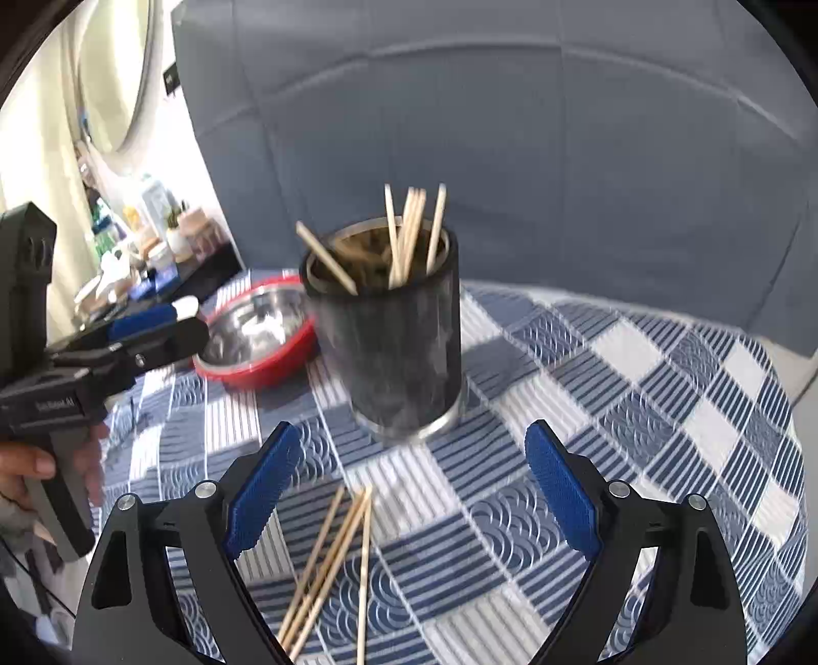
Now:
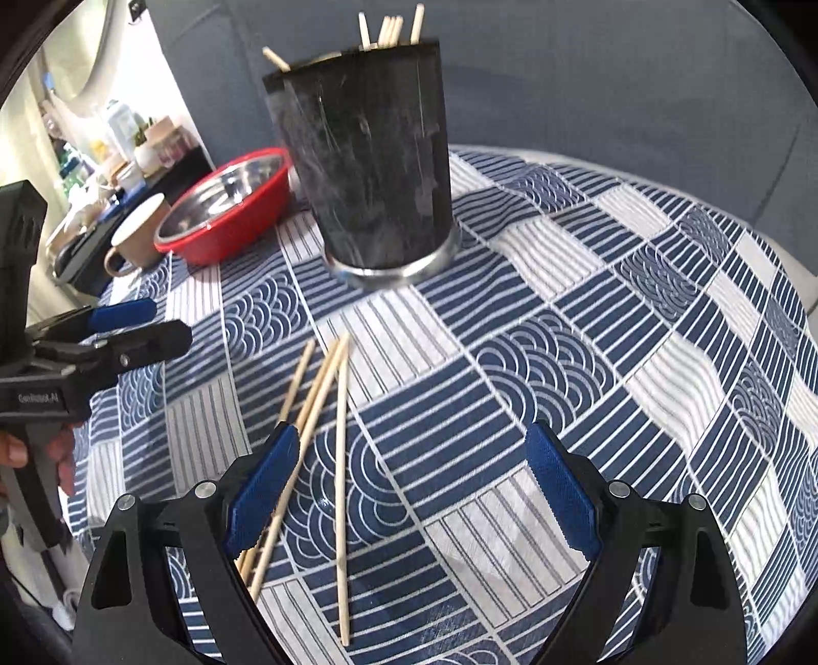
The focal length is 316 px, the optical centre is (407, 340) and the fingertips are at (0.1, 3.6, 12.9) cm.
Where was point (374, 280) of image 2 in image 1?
[393, 437]
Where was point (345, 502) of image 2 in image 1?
[366, 607]
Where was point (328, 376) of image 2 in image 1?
[356, 518]
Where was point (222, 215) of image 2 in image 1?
[261, 358]
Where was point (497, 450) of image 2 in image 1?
[480, 578]
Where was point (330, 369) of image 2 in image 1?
[358, 513]
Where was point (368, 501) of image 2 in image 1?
[383, 609]
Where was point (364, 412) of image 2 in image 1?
[382, 547]
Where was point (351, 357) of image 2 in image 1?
[373, 504]
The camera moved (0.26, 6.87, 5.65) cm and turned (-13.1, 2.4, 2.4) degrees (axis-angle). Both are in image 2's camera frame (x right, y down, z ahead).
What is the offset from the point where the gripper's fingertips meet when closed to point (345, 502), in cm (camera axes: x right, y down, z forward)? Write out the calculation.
In image 1: (366, 607)
Lens distortion: too large to triangulate
Estimated depth ~ 15.2 cm
Right of the camera ~ -3.3 cm
Down from the camera ~ 8.7 cm
From the fingertips = (right, down, depth) - fingertips = (-3.3, 8.7, 15.2) - (0.1, 3.6, 12.9) = (-3.4, 5.1, 2.3) cm
Would the fingertips close on that exact spot? no
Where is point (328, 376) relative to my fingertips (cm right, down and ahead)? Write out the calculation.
In image 1: (356, 518)
Lens distortion: too large to triangulate
Estimated depth ~ 18.8 cm
Right of the camera = (x - centre x) * depth / focal length = (328 - 407) * 18.8 / 316 = -4.7 cm
Down from the camera = (y - centre y) * depth / focal length = (376 - 340) * 18.8 / 316 = 2.1 cm
From the fingertips = (right, down, depth) - fingertips = (-4.7, 2.1, 18.8) - (0.1, 3.6, 12.9) = (-4.8, -1.5, 5.9) cm
Would the fingertips close on that exact spot? no
